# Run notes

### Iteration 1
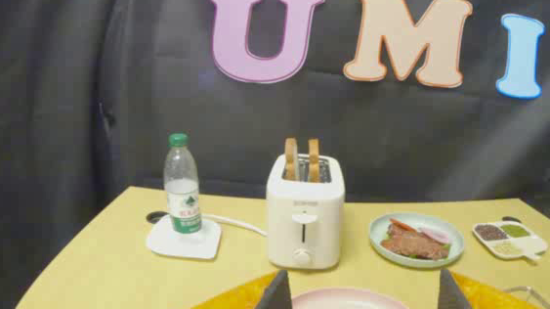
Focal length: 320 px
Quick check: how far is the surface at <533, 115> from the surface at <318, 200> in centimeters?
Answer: Roughly 76.1 cm

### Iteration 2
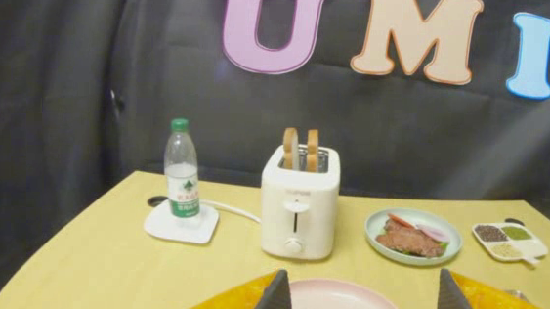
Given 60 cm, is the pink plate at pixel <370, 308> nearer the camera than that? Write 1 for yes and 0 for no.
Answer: 1
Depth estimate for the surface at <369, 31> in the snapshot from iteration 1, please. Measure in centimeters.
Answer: Roughly 72.1 cm
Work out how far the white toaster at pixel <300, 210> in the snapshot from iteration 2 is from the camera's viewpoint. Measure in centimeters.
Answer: Roughly 45.1 cm

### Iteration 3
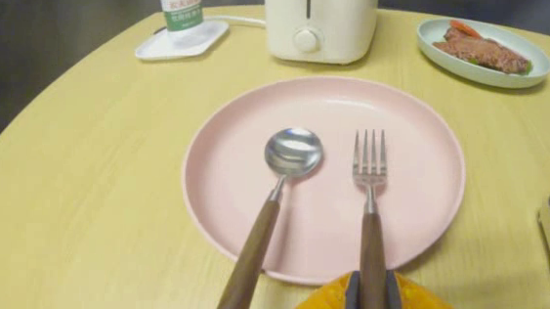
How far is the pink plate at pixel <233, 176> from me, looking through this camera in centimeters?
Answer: Roughly 24.2 cm

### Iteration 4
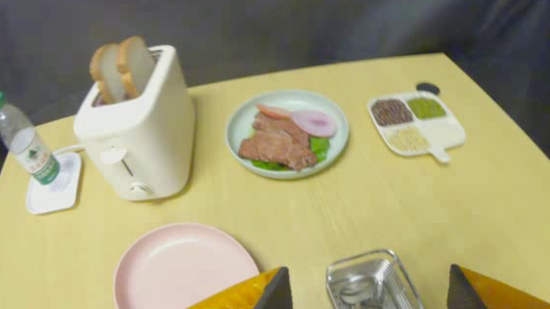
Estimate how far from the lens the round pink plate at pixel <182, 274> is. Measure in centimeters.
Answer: Roughly 37.5 cm
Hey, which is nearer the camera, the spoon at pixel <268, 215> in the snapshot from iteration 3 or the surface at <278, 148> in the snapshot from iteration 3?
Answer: The spoon at pixel <268, 215> in the snapshot from iteration 3
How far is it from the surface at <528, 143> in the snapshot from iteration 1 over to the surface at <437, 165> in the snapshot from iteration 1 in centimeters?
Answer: Roughly 30.5 cm
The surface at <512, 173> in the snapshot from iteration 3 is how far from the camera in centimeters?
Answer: Roughly 21.4 cm
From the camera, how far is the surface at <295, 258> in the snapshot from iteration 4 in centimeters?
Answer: Roughly 38.9 cm
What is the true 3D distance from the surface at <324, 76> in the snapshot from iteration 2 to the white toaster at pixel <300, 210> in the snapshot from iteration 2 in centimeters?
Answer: Roughly 46.1 cm
